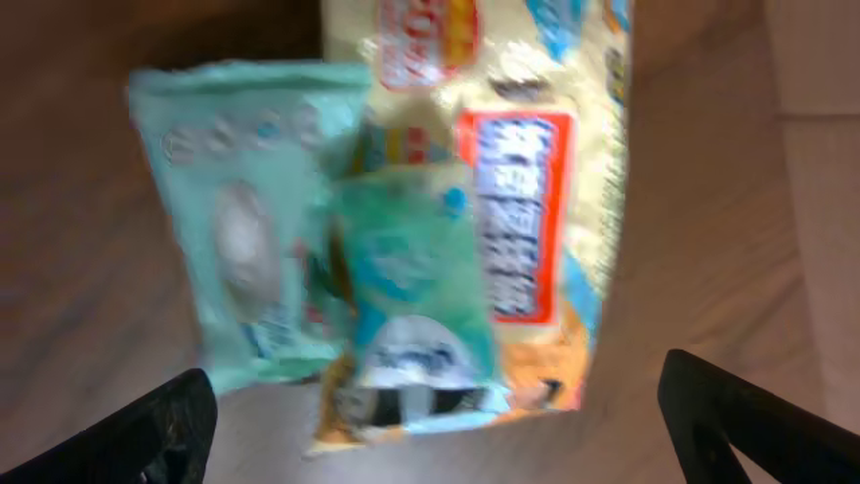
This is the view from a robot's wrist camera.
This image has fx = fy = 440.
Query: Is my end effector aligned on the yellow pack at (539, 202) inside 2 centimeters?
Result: No.
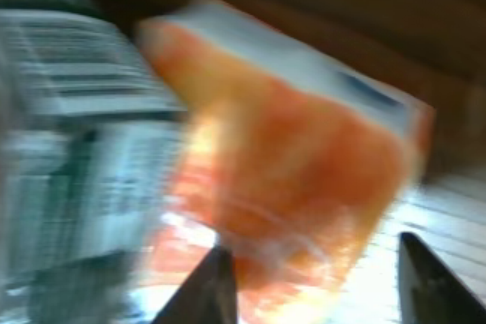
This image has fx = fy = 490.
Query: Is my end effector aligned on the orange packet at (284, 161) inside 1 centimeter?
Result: No.
